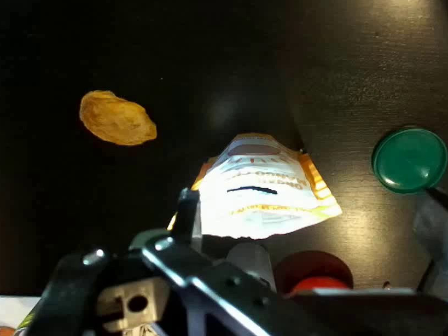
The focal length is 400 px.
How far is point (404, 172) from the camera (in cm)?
50.4
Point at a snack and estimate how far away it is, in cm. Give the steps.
Position in the image: (115, 117)
Edge pixels: (80, 103), (155, 137)
Size in pixels = sqrt((155 - 80)**2 + (137 - 103)**2) = 82 px
Real size ~ 9.7 cm
Distance from the camera = focal length * real size / size in pixels = 400 * 9.7 / 82 = 47.3 cm
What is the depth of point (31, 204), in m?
0.55
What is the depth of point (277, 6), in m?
0.44
